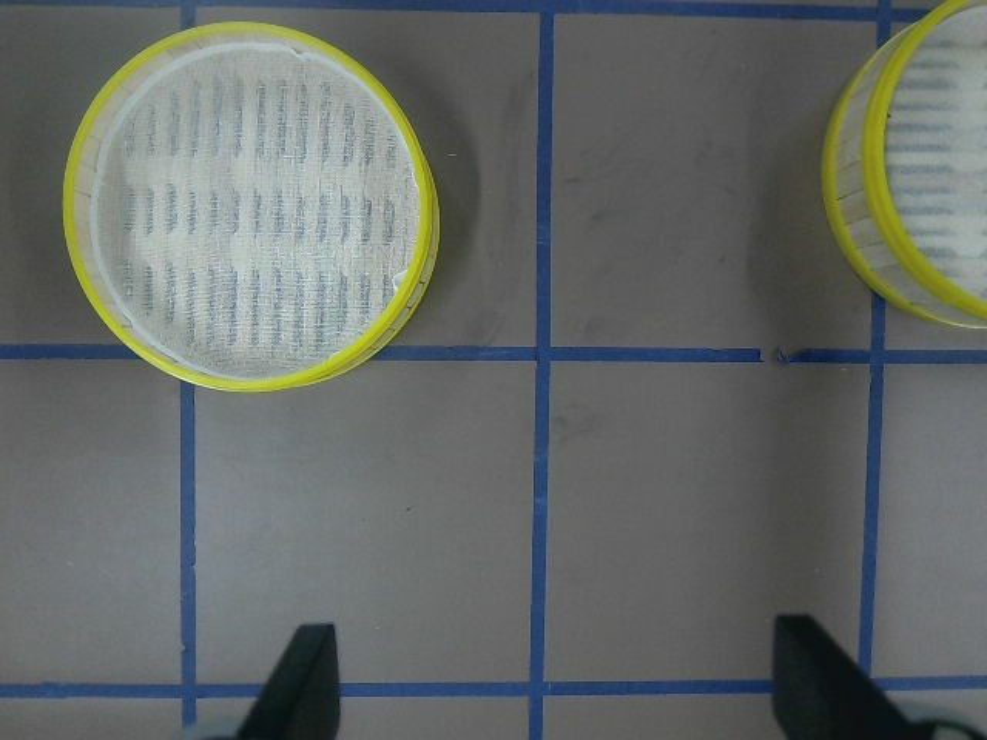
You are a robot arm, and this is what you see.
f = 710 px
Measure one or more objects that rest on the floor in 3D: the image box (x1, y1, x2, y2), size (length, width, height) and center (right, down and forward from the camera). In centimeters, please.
round yellow-rimmed white basket: [63, 23, 438, 390], [21.0, 20.6, 7.0], [-14.2, -9.8, 44.6] cm

